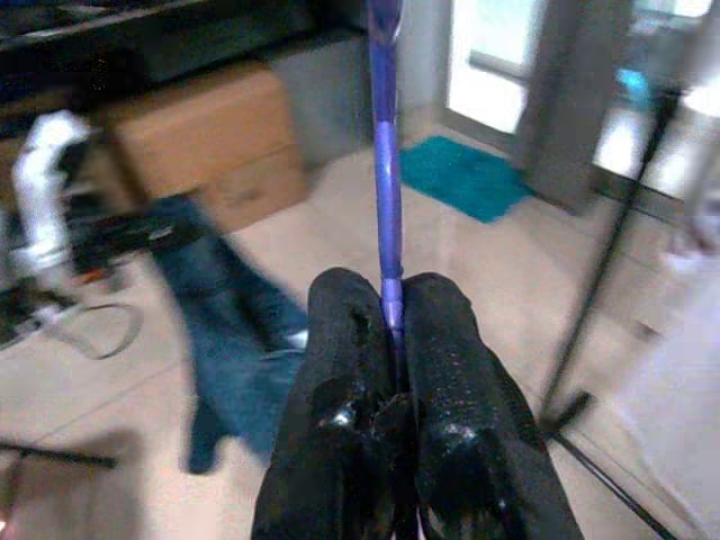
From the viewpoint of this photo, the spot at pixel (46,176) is 27.4 centimeters away.
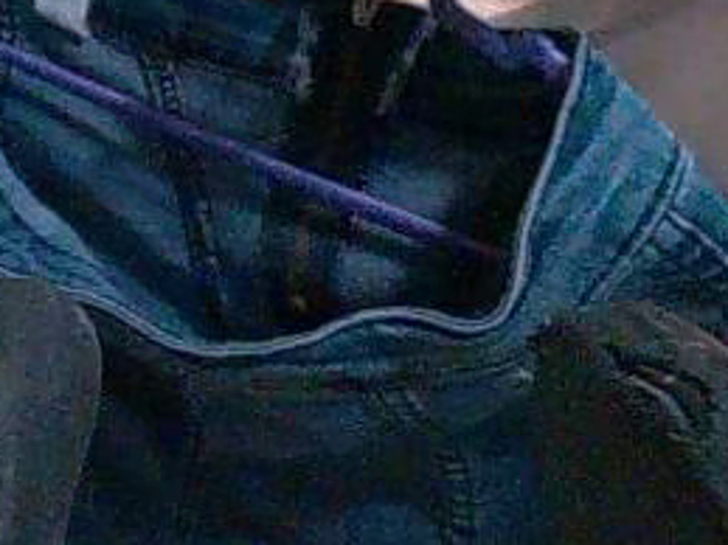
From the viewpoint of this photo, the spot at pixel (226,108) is 35.9 centimeters away.
